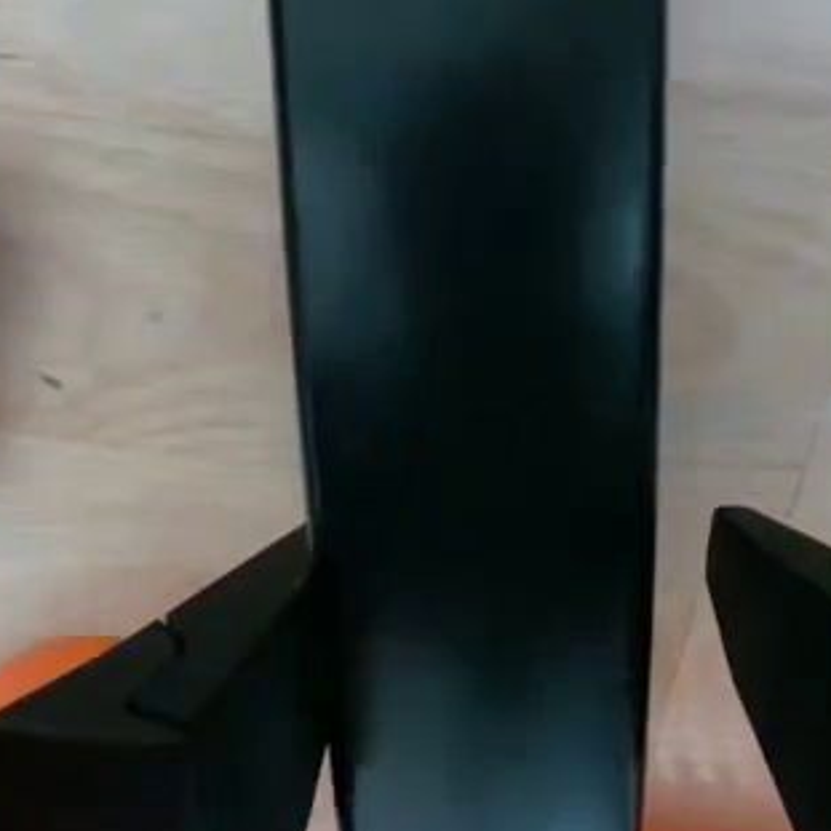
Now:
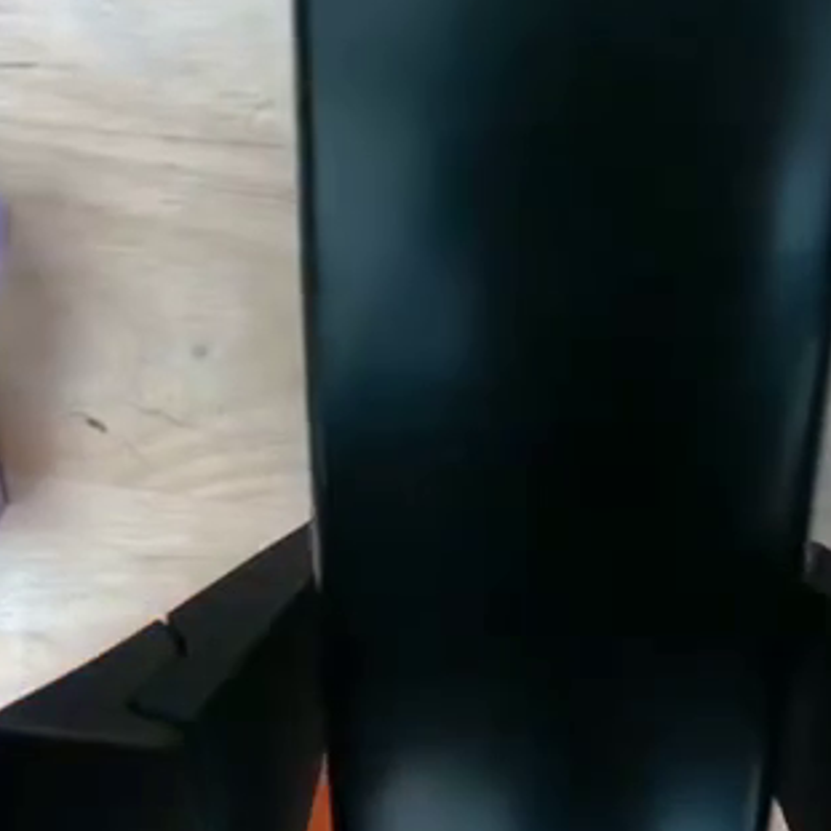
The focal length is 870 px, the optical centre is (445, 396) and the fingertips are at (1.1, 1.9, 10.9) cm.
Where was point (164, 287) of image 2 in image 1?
[124, 257]
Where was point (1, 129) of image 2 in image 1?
out of view
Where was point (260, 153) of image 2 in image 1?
[218, 144]
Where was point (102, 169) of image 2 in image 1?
[73, 151]
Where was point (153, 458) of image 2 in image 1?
[104, 413]
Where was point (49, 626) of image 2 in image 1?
out of view
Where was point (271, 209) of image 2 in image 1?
[224, 192]
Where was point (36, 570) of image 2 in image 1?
out of view
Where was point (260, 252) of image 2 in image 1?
[213, 229]
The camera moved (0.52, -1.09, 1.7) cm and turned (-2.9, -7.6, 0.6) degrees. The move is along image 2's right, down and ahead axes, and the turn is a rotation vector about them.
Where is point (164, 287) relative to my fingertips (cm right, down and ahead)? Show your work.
In image 1: (124, 257)
Lens distortion: small
With the camera's turn undone = (124, 257) rotated by (2.9, 7.6, -0.6) degrees = (246, 220)
Parallax in x = 246 − 164 = 82 px
Pixels from centre = 246 − 445 = -199 px
Depth = (focal length × move right − pixels from centre × move ahead) ÷ parallax = (870 × 0.52 − (-199) × 1.7) ÷ 82 = (452.4 − (-338.3)) ÷ 82 = 790.7 ÷ 82 = 9.6 cm
Right of the camera = (x − centre x) × depth ÷ focal length = (164 − 445) × 9.6 ÷ 870 = -3.1 cm
Down from the camera = (y − centre y) × depth ÷ focal length = (287 − 396) × 9.6 ÷ 870 = -1.2 cm
Offset = (right, down, depth) − fingertips = (-3.1, -1.2, 9.6) − (1.1, 1.9, 10.9) = (-4.2, -3.1, -1.3) cm
Between the fingers? no
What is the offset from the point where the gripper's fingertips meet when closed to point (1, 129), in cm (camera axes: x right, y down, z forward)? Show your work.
In image 1: out of view, so can't triangulate
Depth by eye ≈ 9.3 cm
Right of the camera = (x − centre x) × depth ÷ focal length = (1 − 445) × 9.3 ÷ 870 = -4.7 cm
Down from the camera = (y − centre y) × depth ÷ focal length = (129 − 396) × 9.3 ÷ 870 = -2.9 cm
Offset = (right, down, depth) − fingertips = (-4.7, -2.9, 9.3) − (1.1, 1.9, 10.9) = (-5.8, -4.8, -1.6) cm
Between the fingers? no
